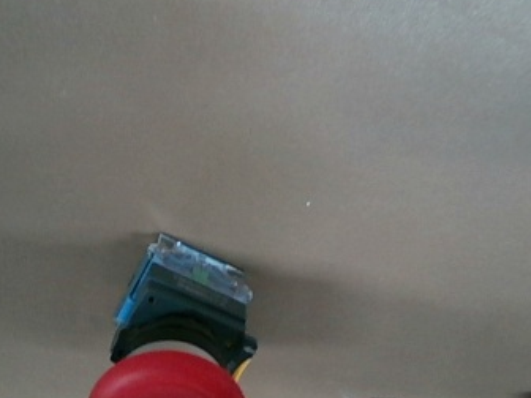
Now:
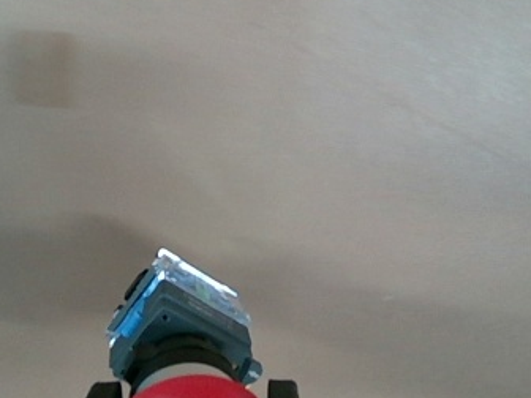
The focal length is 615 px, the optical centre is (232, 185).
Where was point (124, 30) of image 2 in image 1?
out of view
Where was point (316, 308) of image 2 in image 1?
[216, 220]
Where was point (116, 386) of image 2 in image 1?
on the gripper
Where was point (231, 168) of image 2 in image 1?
[86, 35]
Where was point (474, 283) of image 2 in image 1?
[423, 181]
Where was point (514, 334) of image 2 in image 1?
[477, 246]
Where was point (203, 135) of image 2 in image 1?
out of view
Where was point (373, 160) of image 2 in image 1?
[277, 17]
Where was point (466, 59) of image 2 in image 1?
out of view
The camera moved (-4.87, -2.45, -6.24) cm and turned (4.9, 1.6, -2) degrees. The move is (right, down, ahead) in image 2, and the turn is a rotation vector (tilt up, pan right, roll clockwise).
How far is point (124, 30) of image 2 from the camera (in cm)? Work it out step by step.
Match in image 1: out of view, so can't triangulate
Estimated depth ≈ 24.0 cm
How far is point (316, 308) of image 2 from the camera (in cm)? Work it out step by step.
Match in image 1: (216, 220)
Lens distortion: small
Corrected for the turn = (216, 220) rotated by (-4.9, -1.6, 2) degrees = (196, 272)
Shift in x = 196 - 316 = -120 px
Pixels from centre = 196 - 232 = -36 px
Depth = (focal length · move right - pixels from centre · move ahead) / shift = (615 · (-4.87) - (-36) · (-6.24)) / (-120) = (-2995.05 - 224.64) / (-120) = -3219.69 / (-120) = 26.8 cm
